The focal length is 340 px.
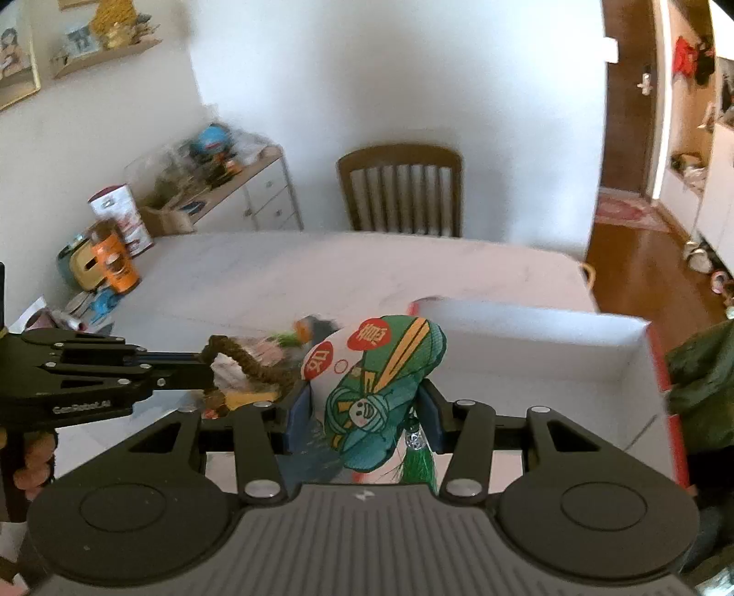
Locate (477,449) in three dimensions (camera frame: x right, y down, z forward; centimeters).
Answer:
(2.5, 3.2, 6.8)

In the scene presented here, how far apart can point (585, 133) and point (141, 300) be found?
145.0 cm

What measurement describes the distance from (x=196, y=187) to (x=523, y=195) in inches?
48.71

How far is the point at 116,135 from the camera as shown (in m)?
0.843

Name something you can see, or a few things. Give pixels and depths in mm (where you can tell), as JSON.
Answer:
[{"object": "white box", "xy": [542, 330], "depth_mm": 335}, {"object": "green tassel", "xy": [420, 463]}, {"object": "stuffed pouch", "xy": [374, 394], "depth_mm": 110}]

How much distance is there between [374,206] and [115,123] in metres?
1.035

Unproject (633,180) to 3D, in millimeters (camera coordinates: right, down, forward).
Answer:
(2306, -1070, 2104)

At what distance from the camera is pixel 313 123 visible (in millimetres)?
1188

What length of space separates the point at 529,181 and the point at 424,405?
1.265 meters

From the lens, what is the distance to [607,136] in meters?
1.967

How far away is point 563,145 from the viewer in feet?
3.197

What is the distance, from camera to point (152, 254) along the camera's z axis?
841 millimetres

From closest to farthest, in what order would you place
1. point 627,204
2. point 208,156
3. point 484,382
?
point 484,382 < point 208,156 < point 627,204

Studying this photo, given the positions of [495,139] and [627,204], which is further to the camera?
[627,204]

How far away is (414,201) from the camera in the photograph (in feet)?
4.002

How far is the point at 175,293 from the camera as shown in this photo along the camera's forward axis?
66.2cm

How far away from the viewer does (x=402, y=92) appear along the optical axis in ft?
3.366

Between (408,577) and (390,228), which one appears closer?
(408,577)
